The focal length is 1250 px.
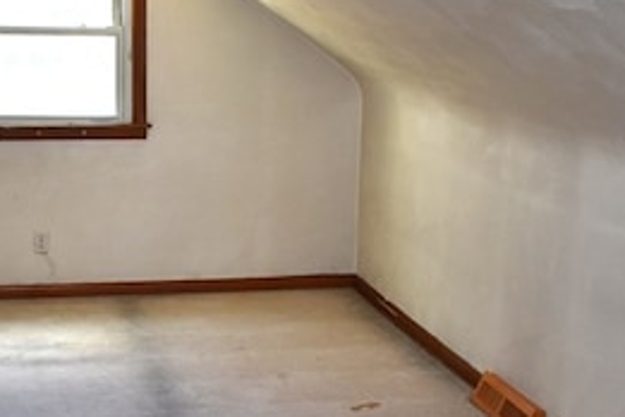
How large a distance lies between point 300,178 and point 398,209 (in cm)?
73

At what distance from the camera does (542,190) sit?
416 centimetres

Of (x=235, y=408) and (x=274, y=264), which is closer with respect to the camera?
(x=235, y=408)

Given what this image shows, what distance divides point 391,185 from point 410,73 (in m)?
1.02

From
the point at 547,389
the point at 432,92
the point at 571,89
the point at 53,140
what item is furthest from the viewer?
the point at 53,140

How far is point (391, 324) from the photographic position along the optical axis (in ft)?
18.5

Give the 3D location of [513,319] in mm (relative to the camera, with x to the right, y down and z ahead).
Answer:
(706, 392, 4394)

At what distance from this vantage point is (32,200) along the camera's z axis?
5.98 m

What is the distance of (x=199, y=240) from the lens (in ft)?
20.3

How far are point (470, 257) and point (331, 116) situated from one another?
163 centimetres

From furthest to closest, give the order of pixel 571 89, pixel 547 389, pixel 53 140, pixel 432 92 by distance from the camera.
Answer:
1. pixel 53 140
2. pixel 432 92
3. pixel 547 389
4. pixel 571 89

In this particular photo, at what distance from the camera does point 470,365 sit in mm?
4779

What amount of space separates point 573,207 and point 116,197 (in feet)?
9.10

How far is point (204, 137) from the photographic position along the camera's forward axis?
612cm

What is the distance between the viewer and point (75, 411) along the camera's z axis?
14.4 ft

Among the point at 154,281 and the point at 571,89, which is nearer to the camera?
the point at 571,89

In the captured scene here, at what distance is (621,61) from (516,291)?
5.33 feet

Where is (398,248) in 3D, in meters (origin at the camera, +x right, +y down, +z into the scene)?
(0.39, 0.18, 5.68)

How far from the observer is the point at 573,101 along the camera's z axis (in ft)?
11.6

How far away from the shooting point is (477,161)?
4715 mm

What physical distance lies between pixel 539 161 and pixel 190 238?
2.45 metres

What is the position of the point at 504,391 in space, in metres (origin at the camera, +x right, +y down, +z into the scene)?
(0.67, 0.64, 4.36)
